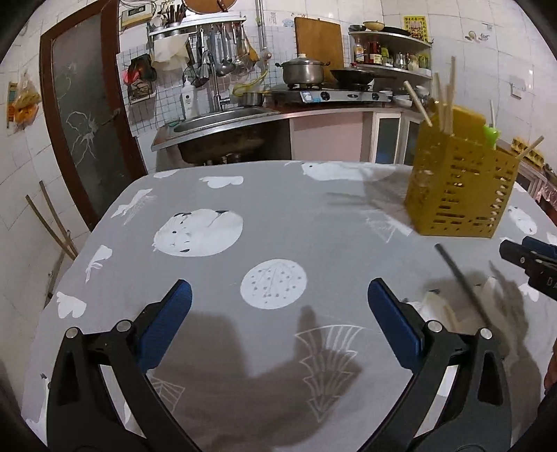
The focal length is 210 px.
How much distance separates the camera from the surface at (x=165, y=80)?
Roughly 97.0 centimeters.
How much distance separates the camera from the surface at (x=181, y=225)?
Roughly 26.7 centimeters.
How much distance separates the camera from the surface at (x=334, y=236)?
Roughly 23.7 centimeters.
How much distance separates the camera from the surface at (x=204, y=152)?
Roughly 89.8 centimeters.
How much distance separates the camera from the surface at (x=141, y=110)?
Roughly 100.3 centimeters.
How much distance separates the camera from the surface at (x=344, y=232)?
Roughly 24.1 centimeters.
